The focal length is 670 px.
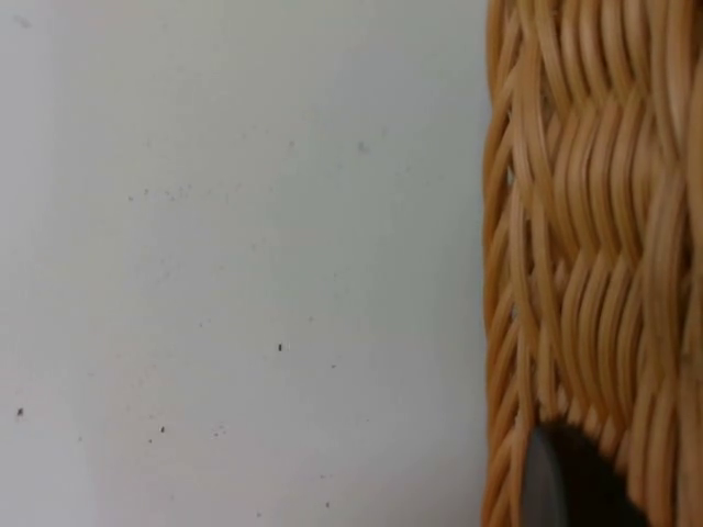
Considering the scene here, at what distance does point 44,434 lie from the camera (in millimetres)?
153

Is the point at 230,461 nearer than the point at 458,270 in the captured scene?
Yes

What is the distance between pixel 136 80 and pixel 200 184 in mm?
28

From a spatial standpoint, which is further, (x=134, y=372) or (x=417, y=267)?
(x=417, y=267)

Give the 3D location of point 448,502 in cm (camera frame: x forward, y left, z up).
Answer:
(21.4, -2.9, -7.2)

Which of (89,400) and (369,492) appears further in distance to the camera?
(369,492)

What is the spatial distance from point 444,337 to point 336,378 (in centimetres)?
3.9

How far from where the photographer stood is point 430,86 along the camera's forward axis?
0.20 meters

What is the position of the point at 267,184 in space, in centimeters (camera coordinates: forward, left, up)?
(17.8, 2.3, 2.4)

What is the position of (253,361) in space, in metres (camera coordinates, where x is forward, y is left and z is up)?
(0.179, 0.027, -0.023)

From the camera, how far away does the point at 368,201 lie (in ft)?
0.64

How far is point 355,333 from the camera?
7.61 inches

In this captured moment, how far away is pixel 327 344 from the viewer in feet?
0.62

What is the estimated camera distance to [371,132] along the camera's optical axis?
0.19 meters

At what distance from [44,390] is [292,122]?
0.296ft

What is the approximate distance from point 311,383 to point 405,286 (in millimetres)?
41

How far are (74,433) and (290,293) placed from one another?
0.06 m

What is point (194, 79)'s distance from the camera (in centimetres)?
16.8

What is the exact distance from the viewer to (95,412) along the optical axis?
159mm

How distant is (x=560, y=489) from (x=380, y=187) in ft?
0.39

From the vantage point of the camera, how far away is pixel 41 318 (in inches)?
5.99
